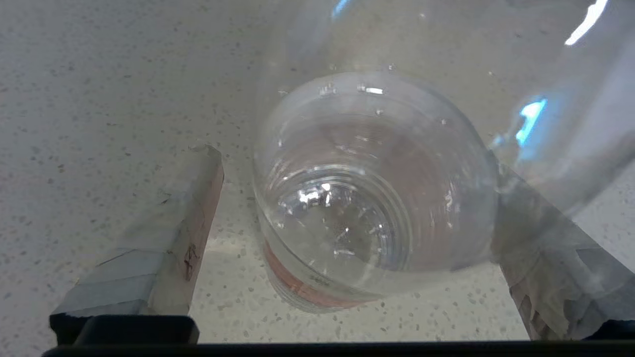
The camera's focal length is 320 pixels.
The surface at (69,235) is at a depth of 18.0 cm.
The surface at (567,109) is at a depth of 25.0 cm.
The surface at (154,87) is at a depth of 23.3 cm.
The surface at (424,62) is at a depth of 25.5 cm.
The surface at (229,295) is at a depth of 17.2 cm.
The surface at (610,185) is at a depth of 23.2 cm.
